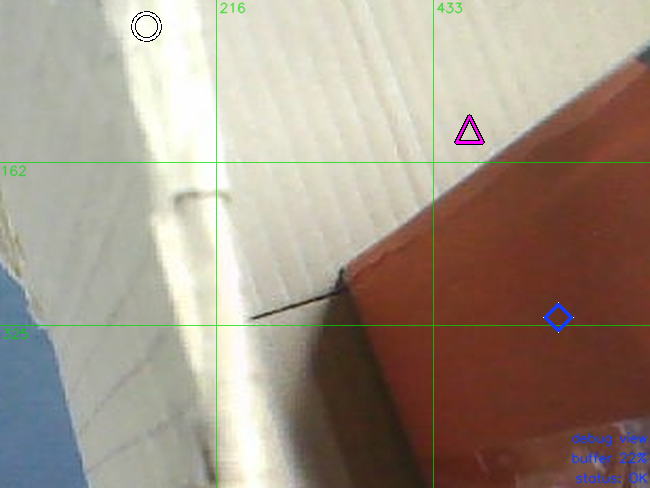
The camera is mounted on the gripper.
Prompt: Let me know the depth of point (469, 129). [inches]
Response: 12.4 in

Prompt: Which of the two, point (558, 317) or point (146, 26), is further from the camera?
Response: point (558, 317)

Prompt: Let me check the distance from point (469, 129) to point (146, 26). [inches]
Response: 9.2 in

